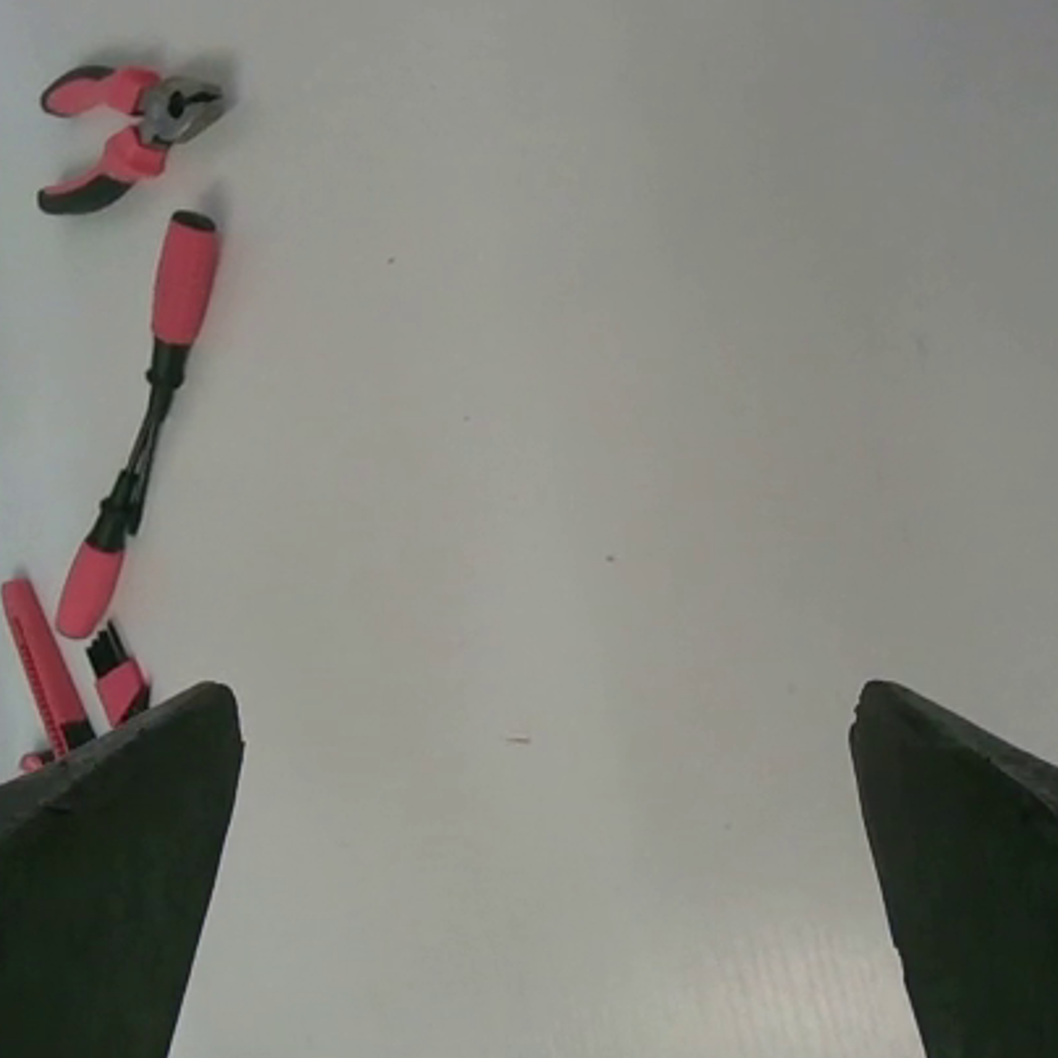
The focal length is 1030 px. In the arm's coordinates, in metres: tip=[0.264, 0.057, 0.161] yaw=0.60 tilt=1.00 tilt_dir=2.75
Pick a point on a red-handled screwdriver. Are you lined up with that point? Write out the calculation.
Red-handled screwdriver: at (189, 257)
Going straight down, the gripper lands at: (921, 596)
Offset right in the picture: about -0.308 m
Offset up in the picture: about 0.121 m
Picture right, in the arm's axes = (cos(yaw), sin(yaw)) = (cos(0.60), sin(0.60)) = (0.825, 0.565)
Picture up, in the arm's axes = (-sin(yaw), cos(yaw)) = (-0.565, 0.825)
Move = offset right * picture right + offset up * picture up = -0.308 * (0.825, 0.565) + 0.121 * (-0.565, 0.825) = (-0.322, -0.074) m
Target = tip + move = (0.264, 0.057) + (-0.322, -0.074) = (-0.058, -0.017) m
Length of the move = sqrt((-0.322)^2 + (-0.074)^2) = 0.330 m
Lined up (within 0.02 m)? 0.330 >= 0.02, so no
